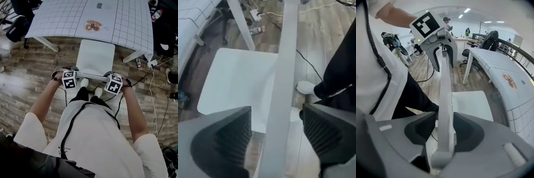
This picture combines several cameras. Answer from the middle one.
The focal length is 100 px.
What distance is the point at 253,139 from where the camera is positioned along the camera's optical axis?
2.924 feet

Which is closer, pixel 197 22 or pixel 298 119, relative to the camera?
pixel 197 22

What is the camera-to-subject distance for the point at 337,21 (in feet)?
3.285

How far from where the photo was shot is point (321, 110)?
77 mm

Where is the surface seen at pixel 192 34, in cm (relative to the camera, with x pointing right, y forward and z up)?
(-25.5, 27.5, 16.6)

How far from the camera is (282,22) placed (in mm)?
1086

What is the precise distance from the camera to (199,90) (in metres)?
1.032

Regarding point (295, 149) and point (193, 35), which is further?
point (295, 149)

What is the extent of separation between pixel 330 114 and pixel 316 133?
2.4 centimetres

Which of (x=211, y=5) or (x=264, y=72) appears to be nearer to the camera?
(x=211, y=5)

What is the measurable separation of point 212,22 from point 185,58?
568 mm

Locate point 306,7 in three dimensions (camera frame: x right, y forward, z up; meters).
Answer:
(0.571, 1.097, 1.128)

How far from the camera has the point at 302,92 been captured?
892 millimetres

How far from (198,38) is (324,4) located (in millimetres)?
1848

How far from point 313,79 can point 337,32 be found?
2.360 ft

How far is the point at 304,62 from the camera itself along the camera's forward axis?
962 mm

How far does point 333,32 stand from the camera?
97.9 cm

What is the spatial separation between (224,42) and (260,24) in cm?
50.3

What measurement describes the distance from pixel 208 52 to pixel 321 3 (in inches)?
69.42

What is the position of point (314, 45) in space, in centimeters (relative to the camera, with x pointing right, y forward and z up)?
(51.4, 97.8, 44.5)

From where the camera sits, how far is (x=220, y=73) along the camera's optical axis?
1.837ft

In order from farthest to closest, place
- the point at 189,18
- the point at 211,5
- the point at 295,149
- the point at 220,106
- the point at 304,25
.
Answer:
the point at 304,25, the point at 295,149, the point at 220,106, the point at 211,5, the point at 189,18

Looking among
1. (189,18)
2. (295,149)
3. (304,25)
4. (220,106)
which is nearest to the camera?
(189,18)
